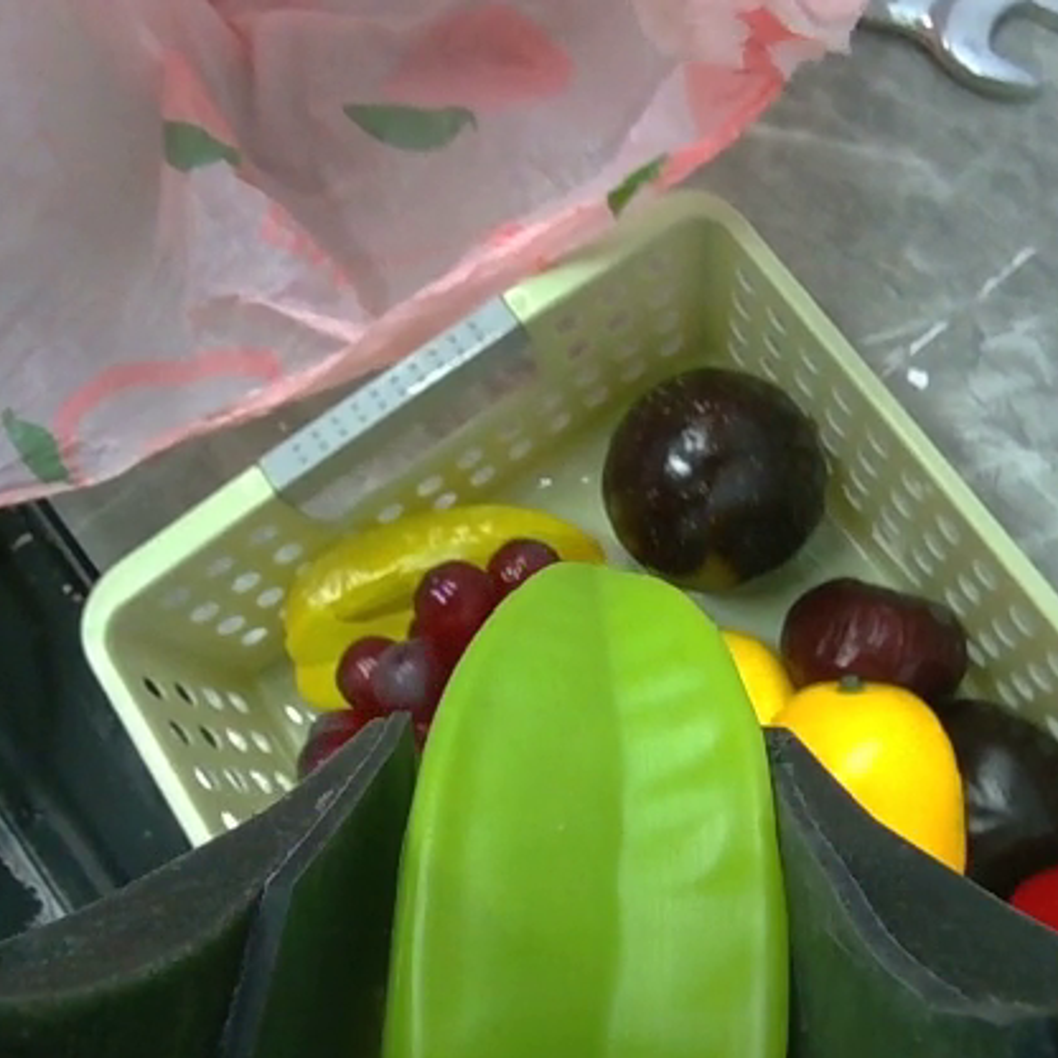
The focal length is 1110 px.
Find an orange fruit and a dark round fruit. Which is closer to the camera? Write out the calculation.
Orange fruit: pixel (865, 726), depth ≈ 25.8 cm
Dark round fruit: pixel (715, 456), depth ≈ 30.5 cm
Depths: 25.8 < 30.5
Closer to the camera: orange fruit
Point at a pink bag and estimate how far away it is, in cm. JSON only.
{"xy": [161, 202], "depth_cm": 35.0}
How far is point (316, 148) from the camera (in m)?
0.406
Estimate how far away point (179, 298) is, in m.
0.345
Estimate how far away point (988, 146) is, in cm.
38.3
